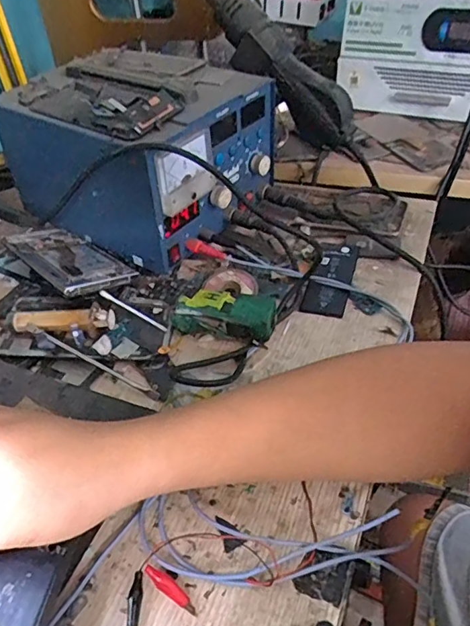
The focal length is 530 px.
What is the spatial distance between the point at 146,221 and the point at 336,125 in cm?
22.1

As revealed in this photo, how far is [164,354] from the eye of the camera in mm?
442

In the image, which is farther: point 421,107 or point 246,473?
point 421,107

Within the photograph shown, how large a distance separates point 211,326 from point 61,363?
0.430ft

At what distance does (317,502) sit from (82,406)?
183mm

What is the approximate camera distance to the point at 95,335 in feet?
1.485

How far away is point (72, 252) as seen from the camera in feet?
1.746

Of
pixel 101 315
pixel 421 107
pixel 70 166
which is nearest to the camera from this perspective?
pixel 101 315

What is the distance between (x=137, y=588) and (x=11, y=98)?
18.21 inches

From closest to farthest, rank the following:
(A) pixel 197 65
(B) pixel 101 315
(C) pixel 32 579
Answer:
(C) pixel 32 579 → (B) pixel 101 315 → (A) pixel 197 65

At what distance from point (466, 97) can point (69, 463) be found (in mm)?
698

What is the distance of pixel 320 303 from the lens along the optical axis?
487 mm

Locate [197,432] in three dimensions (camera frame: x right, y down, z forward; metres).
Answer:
(-0.022, 0.069, 0.304)

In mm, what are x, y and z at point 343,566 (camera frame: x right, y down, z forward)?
(65, 153, 317)

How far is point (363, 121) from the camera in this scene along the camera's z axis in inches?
30.30

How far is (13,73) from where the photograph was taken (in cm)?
67.2

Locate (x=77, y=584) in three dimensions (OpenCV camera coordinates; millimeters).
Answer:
(-97, 167, 318)

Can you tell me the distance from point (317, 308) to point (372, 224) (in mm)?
134

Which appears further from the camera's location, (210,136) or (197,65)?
(197,65)

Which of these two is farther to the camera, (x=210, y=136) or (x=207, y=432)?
(x=210, y=136)

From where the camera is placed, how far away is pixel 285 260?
528 mm

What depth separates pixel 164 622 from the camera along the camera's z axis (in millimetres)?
300

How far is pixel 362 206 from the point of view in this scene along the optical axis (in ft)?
1.948
